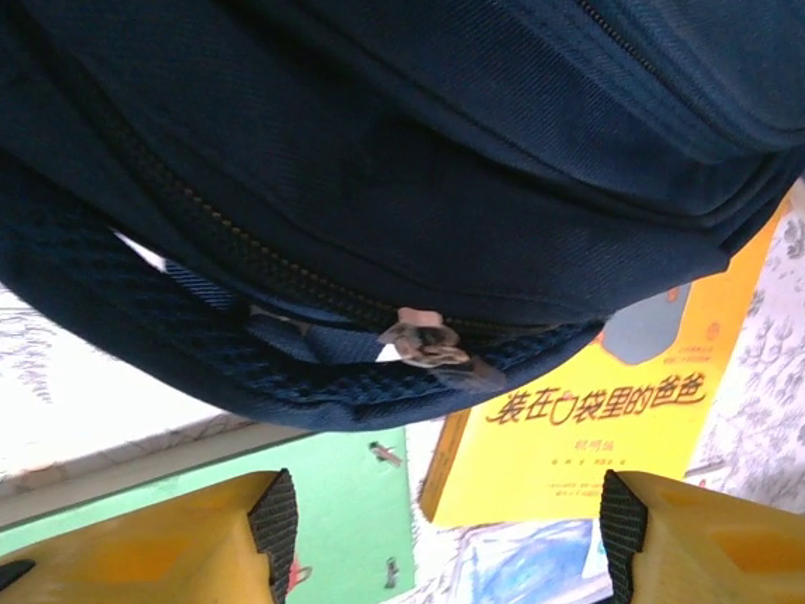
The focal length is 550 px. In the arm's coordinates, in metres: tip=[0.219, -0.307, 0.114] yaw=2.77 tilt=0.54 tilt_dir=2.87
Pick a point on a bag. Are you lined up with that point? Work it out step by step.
Bag: at (406, 128)
Going straight down, the gripper lands at: (381, 418)
Offset right in the image ~ 0.014 m
Offset up in the image ~ 0.057 m
Image right, in the arm's axes = (cos(yaw), sin(yaw)) = (cos(2.77), sin(2.77)) = (-0.932, 0.363)
Image up, in the arm's axes = (-sin(yaw), cos(yaw)) = (-0.363, -0.932)
Move = offset right * image right + offset up * image up = 0.014 * (-0.932, 0.363) + 0.057 * (-0.363, -0.932) = (-0.034, -0.048) m
Goal = tip + move = (0.219, -0.307) + (-0.034, -0.048) = (0.185, -0.355) m
Length of the move = sqrt((-0.034)**2 + (-0.048)**2) = 0.059 m
Lined up (within 0.02 m)? 0.059 >= 0.02, so no
